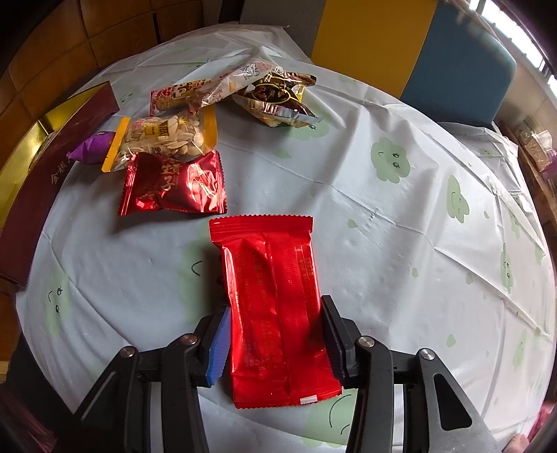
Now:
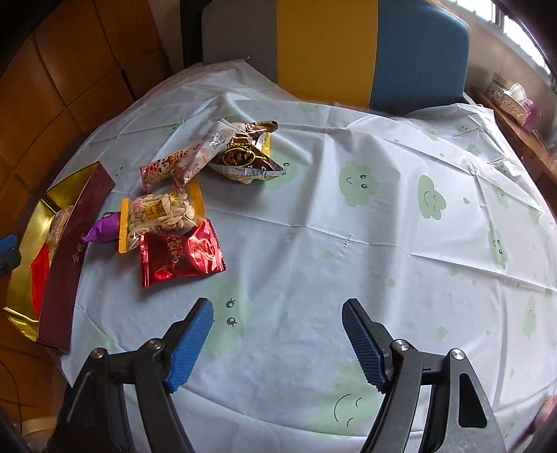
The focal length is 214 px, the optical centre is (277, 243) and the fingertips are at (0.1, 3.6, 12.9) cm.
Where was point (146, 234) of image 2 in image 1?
[139, 154]
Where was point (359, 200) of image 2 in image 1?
[390, 177]
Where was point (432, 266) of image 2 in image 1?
[451, 268]
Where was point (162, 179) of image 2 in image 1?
[173, 107]
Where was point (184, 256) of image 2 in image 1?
[178, 185]
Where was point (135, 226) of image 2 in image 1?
[128, 145]
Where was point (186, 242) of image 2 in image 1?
[186, 169]
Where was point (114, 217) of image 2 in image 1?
[108, 136]
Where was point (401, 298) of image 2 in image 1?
[421, 294]
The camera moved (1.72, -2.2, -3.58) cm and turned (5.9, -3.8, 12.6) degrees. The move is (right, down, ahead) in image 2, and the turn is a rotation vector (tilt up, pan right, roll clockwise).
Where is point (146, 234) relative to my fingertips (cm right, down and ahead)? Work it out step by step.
Same point in image 1: (139, 154)
Lens distortion: too large to triangulate
Depth ~ 17.6 cm
Right of the camera ~ -12.4 cm
Down from the camera ~ -0.8 cm
From the fingertips = (right, down, depth) - fingertips = (-12.4, -0.8, 17.6) - (0.1, 3.6, 12.9) = (-12.5, -4.4, 4.7) cm
Between the fingers? no
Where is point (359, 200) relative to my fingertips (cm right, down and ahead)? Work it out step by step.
Same point in image 1: (390, 177)
Lens distortion: too large to triangulate
Depth ~ 20.6 cm
Right of the camera ~ 8.5 cm
Down from the camera ~ -4.4 cm
From the fingertips = (right, down, depth) - fingertips = (8.5, -4.4, 20.6) - (0.1, 3.6, 12.9) = (8.4, -8.0, 7.7) cm
Between the fingers? no
